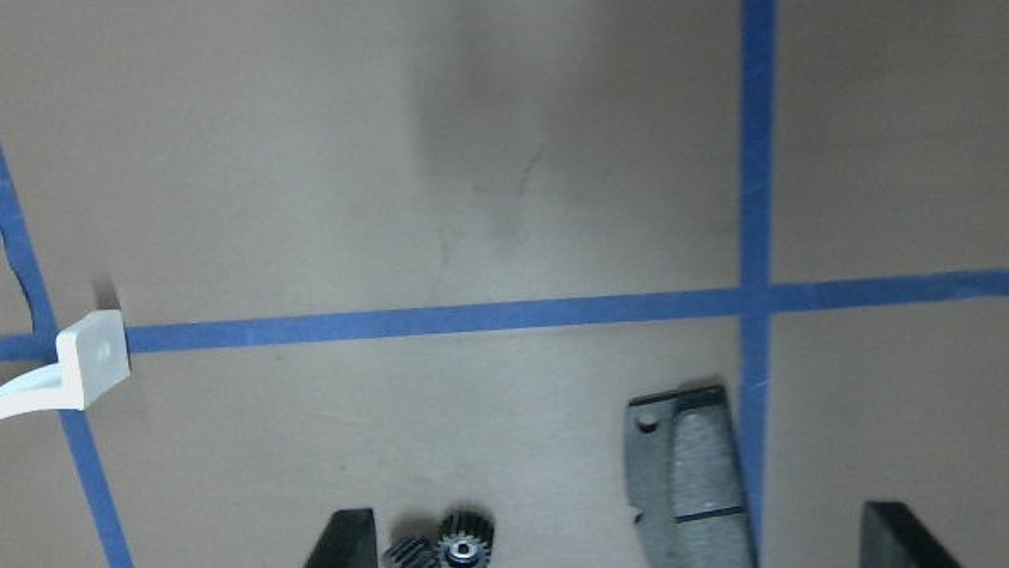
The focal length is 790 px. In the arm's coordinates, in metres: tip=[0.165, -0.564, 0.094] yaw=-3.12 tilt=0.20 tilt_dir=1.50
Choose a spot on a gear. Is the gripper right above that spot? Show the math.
Gear: at (466, 538)
Where the gripper would land: (596, 307)
Gap right in the picture ~ -0.047 m
Gap up in the picture ~ -0.088 m
Picture right, in the arm's axes = (cos(yaw), sin(yaw)) = (cos(-3.12), sin(-3.12)) = (-1.000, -0.022)
Picture up, in the arm's axes = (-sin(yaw), cos(yaw)) = (0.022, -1.000)
Move = gap right * picture right + gap up * picture up = -0.047 * (-1.000, -0.022) + (-0.088) * (0.022, -1.000) = (0.045, 0.089) m
Goal = tip + move = (0.165, -0.564) + (0.045, 0.089) = (0.210, -0.475) m
Distance to move = sqrt(0.045**2 + 0.089**2) = 0.100 m
Lined up (within 0.02 m)? 0.100 >= 0.02, so no
